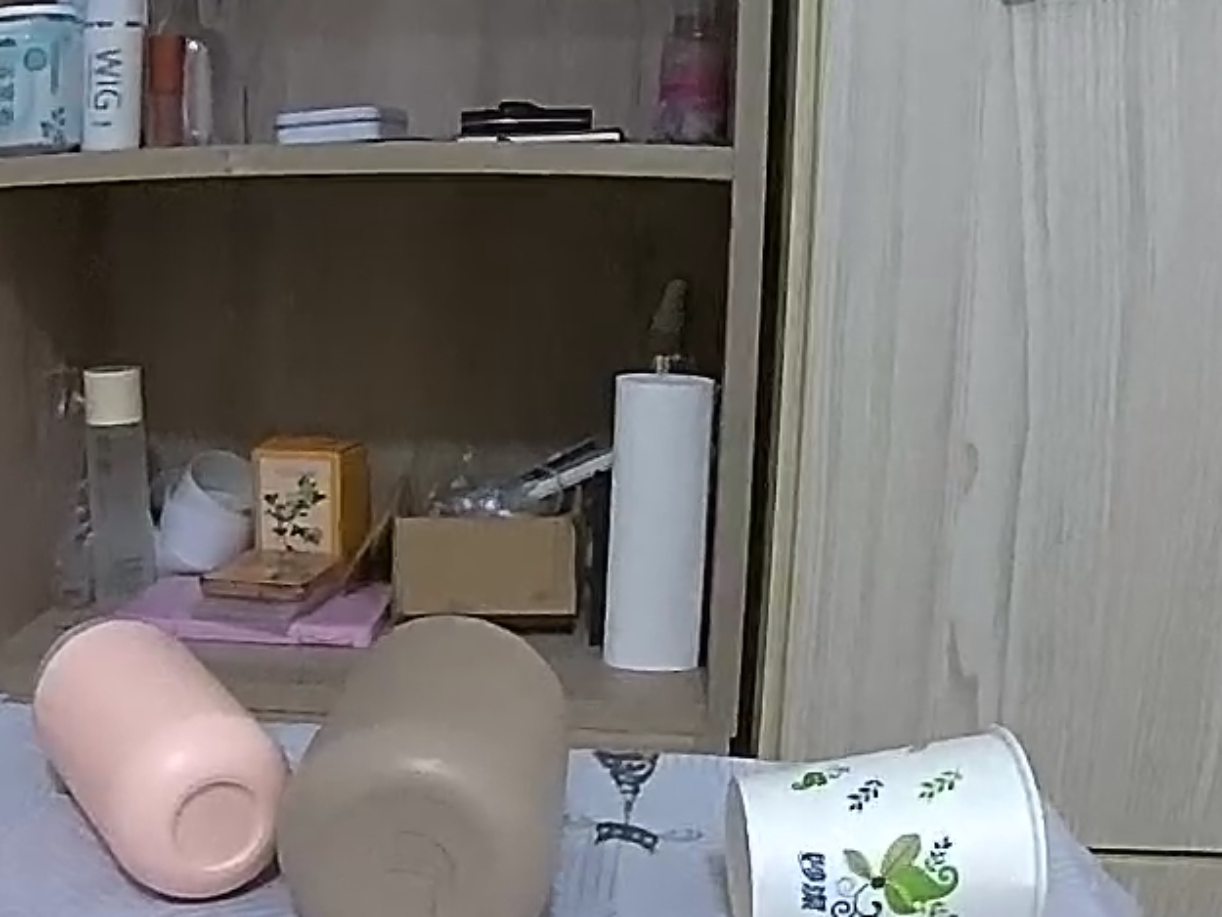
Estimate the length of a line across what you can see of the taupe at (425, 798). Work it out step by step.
Physical size ≈ 7.6 cm
Endpoints: (286, 784), (566, 814)
Size in pixels = √((566 - 286)² + (814 - 784)²) = 282 px
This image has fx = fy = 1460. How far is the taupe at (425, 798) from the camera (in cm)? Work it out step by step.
Distance from the camera = focal length · physical size / size in pixels = 1460 · 7.6 / 282 = 39.3 cm
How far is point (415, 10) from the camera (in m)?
0.990
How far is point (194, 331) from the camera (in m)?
1.063
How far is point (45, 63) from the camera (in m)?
0.776
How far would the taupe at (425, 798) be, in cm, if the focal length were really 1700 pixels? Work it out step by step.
Distance from the camera = focal length · physical size / size in pixels = 1700 · 7.6 / 282 = 45.8 cm
